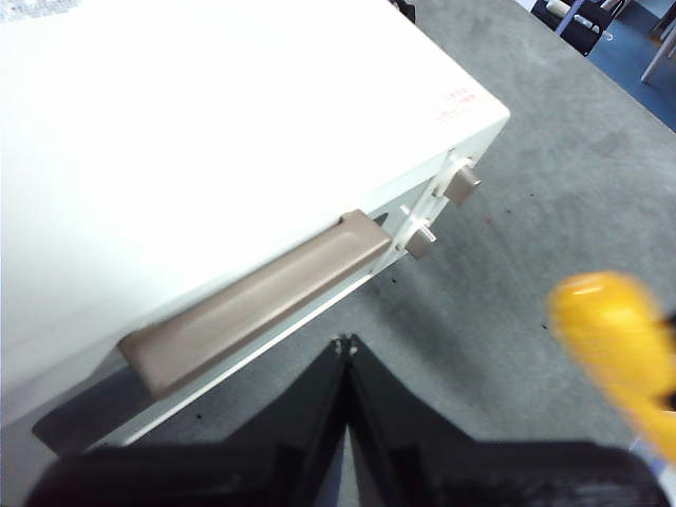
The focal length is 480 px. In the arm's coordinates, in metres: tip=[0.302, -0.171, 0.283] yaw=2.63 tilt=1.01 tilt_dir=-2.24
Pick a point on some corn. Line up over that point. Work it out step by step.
Corn: at (623, 349)
Spot straight below the gripper: (305, 440)
Offset right in the image ≈ 0.151 m
Offset up in the image ≈ 0.050 m
Image right, in the arm's axes = (cos(yaw), sin(yaw)) = (cos(2.63), sin(2.63)) = (-0.872, 0.490)
Image up, in the arm's axes = (-sin(yaw), cos(yaw)) = (-0.490, -0.872)
Move = offset right × image right + offset up × image up = 0.151 × (-0.872, 0.490) + 0.050 × (-0.490, -0.872) = (-0.156, 0.030) m
Goal = tip + move = (0.302, -0.171) + (-0.156, 0.030) = (0.146, -0.141) m
Length of the move = √((-0.156)² + 0.030²) = 0.159 m
Lined up before moving (within 0.02 m)? 0.159 ≥ 0.02, so no
